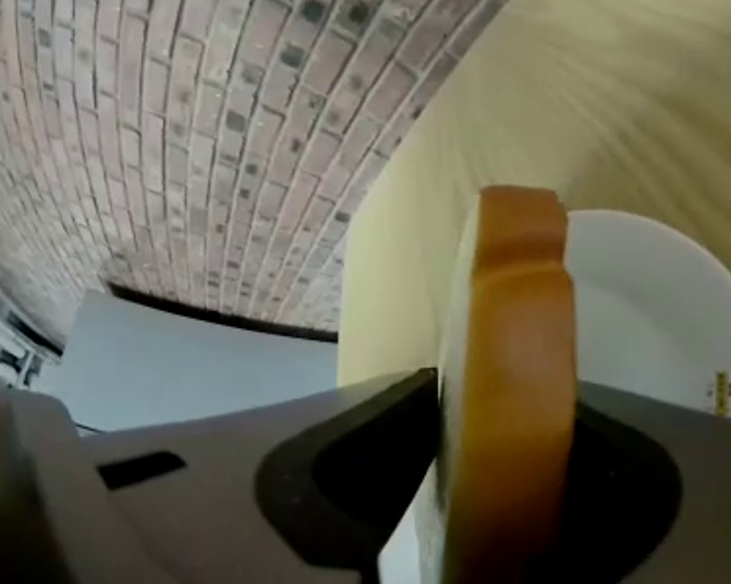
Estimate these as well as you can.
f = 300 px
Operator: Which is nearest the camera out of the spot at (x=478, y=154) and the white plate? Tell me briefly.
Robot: the white plate
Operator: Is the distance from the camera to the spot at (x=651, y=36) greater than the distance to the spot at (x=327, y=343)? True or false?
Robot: false
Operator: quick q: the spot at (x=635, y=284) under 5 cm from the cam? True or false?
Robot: false
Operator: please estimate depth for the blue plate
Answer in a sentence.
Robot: I'd need a view that shows the blue plate, and this one doesn't.
